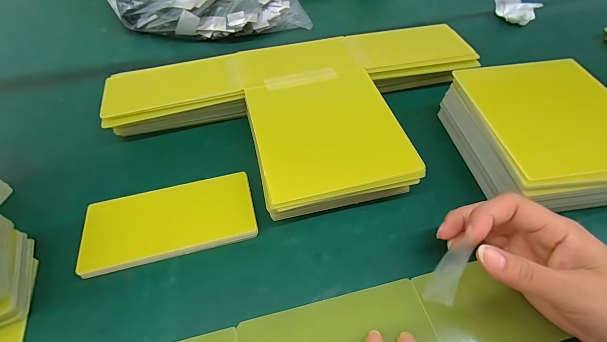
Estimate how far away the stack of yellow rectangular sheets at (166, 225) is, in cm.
27.4
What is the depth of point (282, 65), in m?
0.296
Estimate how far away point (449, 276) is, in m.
0.204
